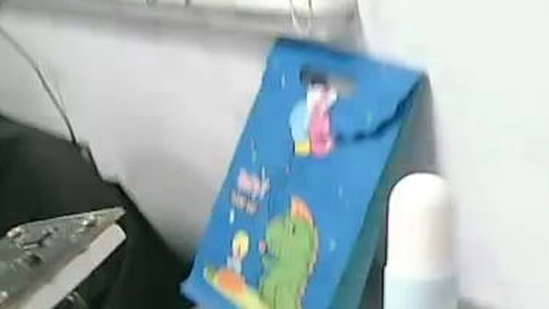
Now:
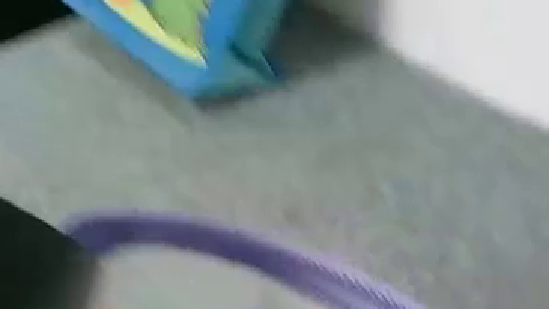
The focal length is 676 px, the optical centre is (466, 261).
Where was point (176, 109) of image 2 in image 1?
out of view
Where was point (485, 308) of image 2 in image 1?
out of view
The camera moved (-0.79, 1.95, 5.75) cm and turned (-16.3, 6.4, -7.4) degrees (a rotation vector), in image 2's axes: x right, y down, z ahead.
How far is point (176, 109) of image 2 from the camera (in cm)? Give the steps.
In image 1: out of view, so can't triangulate
Depth by eye ≈ 47.9 cm
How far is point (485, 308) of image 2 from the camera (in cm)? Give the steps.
In image 1: out of view, so can't triangulate
Depth by eye ≈ 38.9 cm
